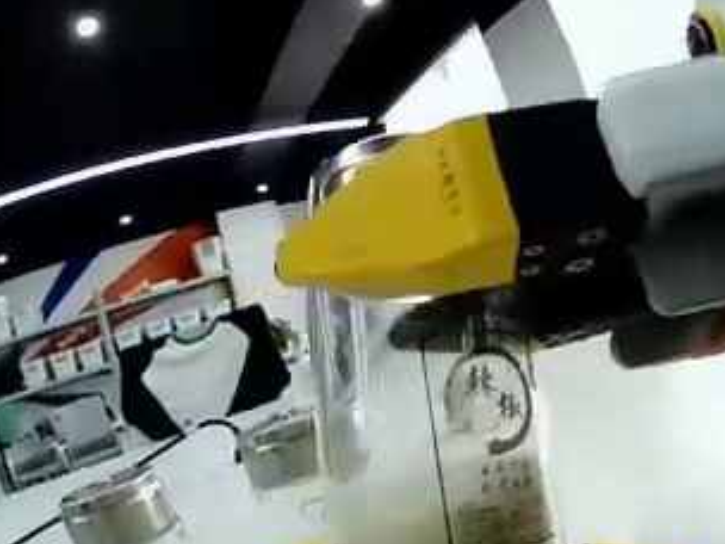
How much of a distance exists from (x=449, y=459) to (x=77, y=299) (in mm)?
5741

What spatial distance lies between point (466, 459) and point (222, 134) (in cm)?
475.1

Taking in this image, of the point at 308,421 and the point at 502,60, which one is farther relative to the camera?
the point at 502,60

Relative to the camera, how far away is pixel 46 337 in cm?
451.3

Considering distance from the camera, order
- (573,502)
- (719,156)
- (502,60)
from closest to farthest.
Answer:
(719,156), (573,502), (502,60)

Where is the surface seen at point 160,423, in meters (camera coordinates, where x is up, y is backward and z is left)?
(-0.367, -1.181, 0.534)

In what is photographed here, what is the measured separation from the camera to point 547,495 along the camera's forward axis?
9.4 centimetres

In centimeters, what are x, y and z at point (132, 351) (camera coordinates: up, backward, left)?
(-19.9, -128.1, 64.8)

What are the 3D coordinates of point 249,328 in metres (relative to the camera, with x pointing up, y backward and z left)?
(-0.140, -1.289, 0.299)

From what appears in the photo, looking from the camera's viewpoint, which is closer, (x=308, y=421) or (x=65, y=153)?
(x=308, y=421)

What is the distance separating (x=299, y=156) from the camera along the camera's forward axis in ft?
17.93

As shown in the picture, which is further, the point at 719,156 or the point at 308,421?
the point at 308,421

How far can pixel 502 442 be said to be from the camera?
9.5 cm

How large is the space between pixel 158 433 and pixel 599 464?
117.7cm

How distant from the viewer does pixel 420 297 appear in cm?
10.3

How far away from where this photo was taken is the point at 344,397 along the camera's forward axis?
0.351ft

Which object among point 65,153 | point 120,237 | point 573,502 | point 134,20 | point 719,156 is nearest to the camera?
point 719,156

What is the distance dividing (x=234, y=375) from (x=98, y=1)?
247.5 cm

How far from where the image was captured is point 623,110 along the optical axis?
7.0 cm

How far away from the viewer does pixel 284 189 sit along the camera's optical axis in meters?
5.74

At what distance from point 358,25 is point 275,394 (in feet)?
9.94

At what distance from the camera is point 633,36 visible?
7.125ft
